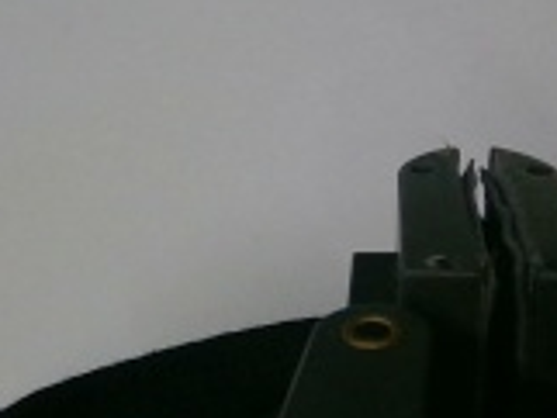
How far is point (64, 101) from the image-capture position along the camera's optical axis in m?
0.240

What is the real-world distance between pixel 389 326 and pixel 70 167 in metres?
0.169

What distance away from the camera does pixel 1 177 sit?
233 mm

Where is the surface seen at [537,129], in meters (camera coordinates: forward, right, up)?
(0.182, 0.066, 0.020)

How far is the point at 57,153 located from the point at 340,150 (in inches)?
3.39

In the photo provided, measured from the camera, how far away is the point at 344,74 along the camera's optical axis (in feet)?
0.691

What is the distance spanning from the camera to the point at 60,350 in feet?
0.647

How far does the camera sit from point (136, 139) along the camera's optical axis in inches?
8.78

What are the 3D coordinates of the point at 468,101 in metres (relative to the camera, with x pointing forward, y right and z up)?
(0.193, 0.050, 0.028)

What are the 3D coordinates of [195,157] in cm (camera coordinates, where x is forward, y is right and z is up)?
(21.3, -2.2, 1.5)

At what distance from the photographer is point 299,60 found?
0.718 feet

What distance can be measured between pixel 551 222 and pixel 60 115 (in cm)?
18.2

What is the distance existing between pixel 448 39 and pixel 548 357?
14.3 cm

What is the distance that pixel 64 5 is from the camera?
10.39 inches

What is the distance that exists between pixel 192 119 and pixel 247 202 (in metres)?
0.035

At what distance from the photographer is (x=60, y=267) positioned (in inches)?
8.26

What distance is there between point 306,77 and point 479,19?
52 millimetres

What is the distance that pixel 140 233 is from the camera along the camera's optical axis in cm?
20.7
